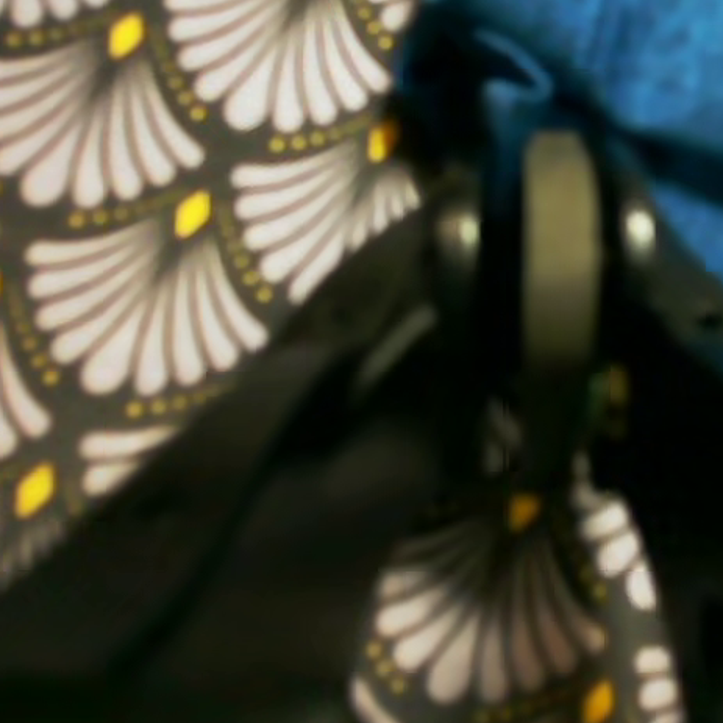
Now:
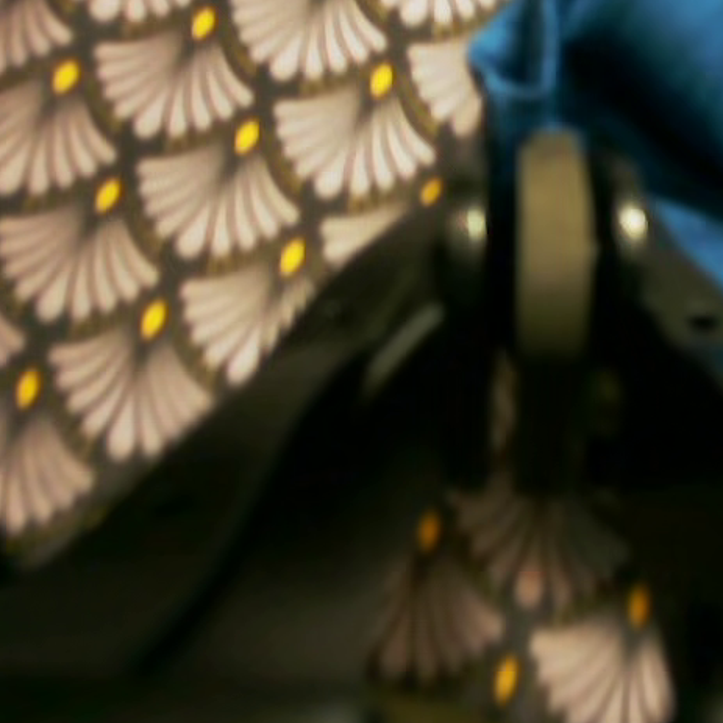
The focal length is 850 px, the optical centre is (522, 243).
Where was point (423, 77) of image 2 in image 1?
[37, 294]
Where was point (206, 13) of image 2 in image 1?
out of view
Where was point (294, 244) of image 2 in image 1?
out of view
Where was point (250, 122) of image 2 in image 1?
out of view
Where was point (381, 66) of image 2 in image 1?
out of view
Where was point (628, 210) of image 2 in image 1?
on the gripper
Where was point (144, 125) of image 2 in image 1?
out of view
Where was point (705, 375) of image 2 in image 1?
on the gripper
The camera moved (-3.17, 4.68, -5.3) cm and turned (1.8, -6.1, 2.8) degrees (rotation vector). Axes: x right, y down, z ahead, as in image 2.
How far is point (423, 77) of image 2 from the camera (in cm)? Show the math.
Match in image 1: (37, 294)
Lens distortion: small
With the camera's turn undone = (37, 294) rotated by (-1.8, 6.1, -2.8) degrees = (153, 338)
Disparity in x = 153 − 423 = -270 px
Pixels from centre = 153 − 522 = -369 px
Depth = (focal length × move right − pixels from centre × move ahead) ÷ disparity = (850 × (-3.17) − (-369) × (-5.3)) ÷ (-270) = (-2694.5 − 1955.7) ÷ (-270) = -4650.2 ÷ (-270) = 17.2 cm
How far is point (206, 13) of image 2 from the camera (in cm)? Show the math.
Match in image 1: out of view, so can't triangulate
Depth by eye ≈ 17.4 cm
